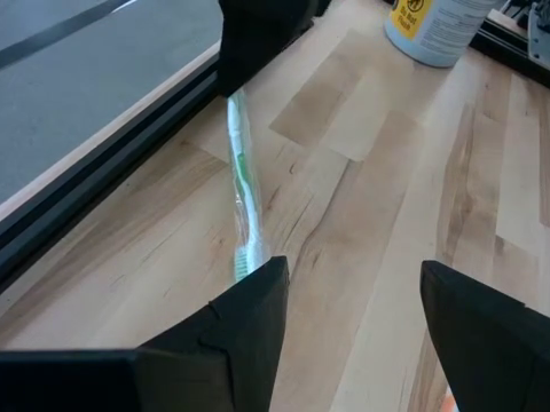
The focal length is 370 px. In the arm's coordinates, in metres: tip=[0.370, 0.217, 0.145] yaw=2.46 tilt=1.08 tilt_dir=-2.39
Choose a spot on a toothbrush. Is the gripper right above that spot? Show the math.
Toothbrush: at (248, 252)
Spot straight below the gripper: (280, 391)
Offset right in the image ≈ -0.030 m
Offset up in the image ≈ 0.076 m
Image right, in the arm's axes = (cos(yaw), sin(yaw)) = (cos(2.46), sin(2.46)) = (-0.777, 0.630)
Image up, in the arm's axes = (-sin(yaw), cos(yaw)) = (-0.630, -0.777)
Move = offset right · image right + offset up · image up = -0.030 · (-0.777, 0.630) + 0.076 · (-0.630, -0.777) = (-0.025, -0.078) m
Target = tip + move = (0.370, 0.217) + (-0.025, -0.078) = (0.345, 0.139) m
Distance to move = √((-0.025)² + (-0.078)²) = 0.082 m
Lined up (within 0.02 m)? 0.082 ≥ 0.02, so no
